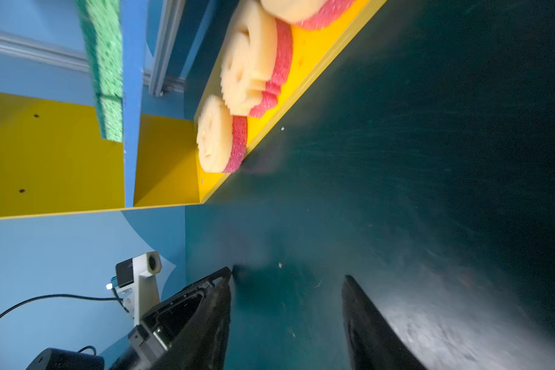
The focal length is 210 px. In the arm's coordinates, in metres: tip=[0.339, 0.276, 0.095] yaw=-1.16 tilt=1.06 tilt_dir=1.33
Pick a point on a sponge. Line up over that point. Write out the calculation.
Sponge: at (100, 53)
Where the gripper would land: (379, 253)
Gap right in the picture ≈ -0.089 m
Gap up in the picture ≈ 0.123 m
Picture right, in the arm's axes = (cos(yaw), sin(yaw)) = (cos(-1.16), sin(-1.16)) = (0.399, -0.917)
Picture up, in the arm's axes = (-sin(yaw), cos(yaw)) = (0.917, 0.399)
Move = gap right · picture right + gap up · picture up = -0.089 · (0.399, -0.917) + 0.123 · (0.917, 0.399) = (0.077, 0.131) m
Target = tip + move = (0.339, 0.276) + (0.077, 0.131) = (0.416, 0.407) m
Distance to move = √(0.077² + 0.131²) = 0.152 m
Lined up already (within 0.02 m)? 0.152 ≥ 0.02, so no
